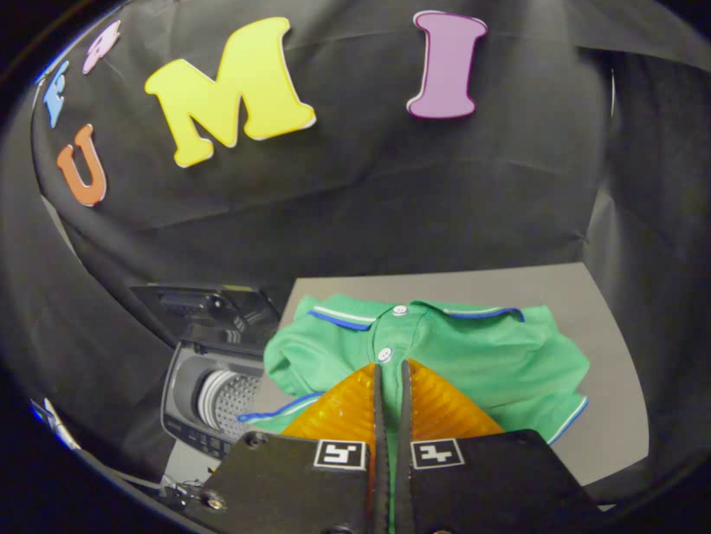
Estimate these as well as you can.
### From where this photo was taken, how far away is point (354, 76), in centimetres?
39.9

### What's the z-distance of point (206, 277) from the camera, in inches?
35.0

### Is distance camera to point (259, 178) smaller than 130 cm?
yes

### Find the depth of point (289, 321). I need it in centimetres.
33.0

